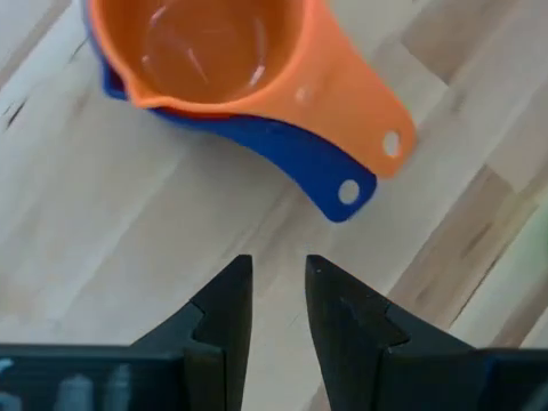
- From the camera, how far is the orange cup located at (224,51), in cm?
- The camera is 18.6 cm from the orange cup located at (224,51).
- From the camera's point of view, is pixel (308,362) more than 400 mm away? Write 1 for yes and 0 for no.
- 0
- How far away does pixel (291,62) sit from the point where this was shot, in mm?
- Maybe 138 mm.
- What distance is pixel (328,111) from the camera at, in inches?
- 5.6 in or so.
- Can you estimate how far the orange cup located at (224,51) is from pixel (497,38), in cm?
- Roughly 15.6 cm in a straight line.
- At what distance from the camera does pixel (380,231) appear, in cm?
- Maybe 21.0 cm.
